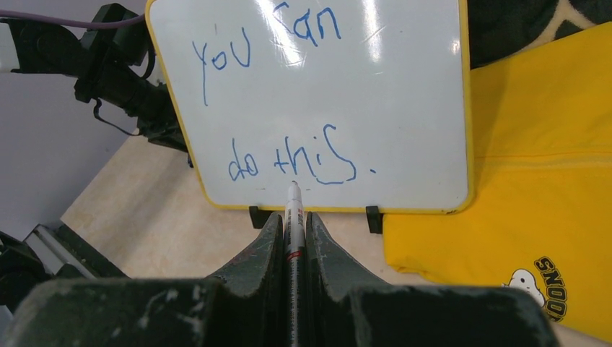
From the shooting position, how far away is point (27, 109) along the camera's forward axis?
2.049 feet

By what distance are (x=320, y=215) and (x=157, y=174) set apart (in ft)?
1.227

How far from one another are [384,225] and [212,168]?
0.773 feet

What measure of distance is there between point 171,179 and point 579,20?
61.2cm

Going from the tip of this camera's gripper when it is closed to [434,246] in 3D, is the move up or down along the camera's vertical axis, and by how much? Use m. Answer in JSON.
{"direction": "down", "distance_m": 0.047}

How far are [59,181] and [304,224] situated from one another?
2.608ft

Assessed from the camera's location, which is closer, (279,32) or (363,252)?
(279,32)

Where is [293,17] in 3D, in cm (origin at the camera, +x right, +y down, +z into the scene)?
(-1.3, -15.3, 30.2)

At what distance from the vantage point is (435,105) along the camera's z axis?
278mm

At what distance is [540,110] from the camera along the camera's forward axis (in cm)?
30.4

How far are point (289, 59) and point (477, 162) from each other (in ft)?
0.711

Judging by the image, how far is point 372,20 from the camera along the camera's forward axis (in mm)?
272

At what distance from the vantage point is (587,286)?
22.7cm

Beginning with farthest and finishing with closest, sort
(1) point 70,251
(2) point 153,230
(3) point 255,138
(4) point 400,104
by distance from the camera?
(1) point 70,251, (2) point 153,230, (3) point 255,138, (4) point 400,104

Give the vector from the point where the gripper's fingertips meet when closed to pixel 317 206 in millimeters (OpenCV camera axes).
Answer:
(18, 17, 222)

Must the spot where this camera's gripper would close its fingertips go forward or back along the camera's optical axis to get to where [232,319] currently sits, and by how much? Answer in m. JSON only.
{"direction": "back", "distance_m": 0.114}

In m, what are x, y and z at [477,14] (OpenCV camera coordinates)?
(0.185, -0.173, 0.333)

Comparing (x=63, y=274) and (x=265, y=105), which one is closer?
(x=265, y=105)

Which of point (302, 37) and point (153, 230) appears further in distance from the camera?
point (153, 230)

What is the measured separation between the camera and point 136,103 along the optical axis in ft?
1.478

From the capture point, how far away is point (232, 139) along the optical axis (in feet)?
1.276

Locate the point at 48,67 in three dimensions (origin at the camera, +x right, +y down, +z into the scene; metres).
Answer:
(-0.300, -0.125, 0.359)

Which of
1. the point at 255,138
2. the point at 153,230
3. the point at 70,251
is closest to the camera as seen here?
the point at 255,138

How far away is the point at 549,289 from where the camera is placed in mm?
237

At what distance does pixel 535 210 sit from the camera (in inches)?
10.42

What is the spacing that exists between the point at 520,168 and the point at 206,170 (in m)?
0.364

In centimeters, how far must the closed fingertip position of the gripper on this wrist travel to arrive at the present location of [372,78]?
19.3
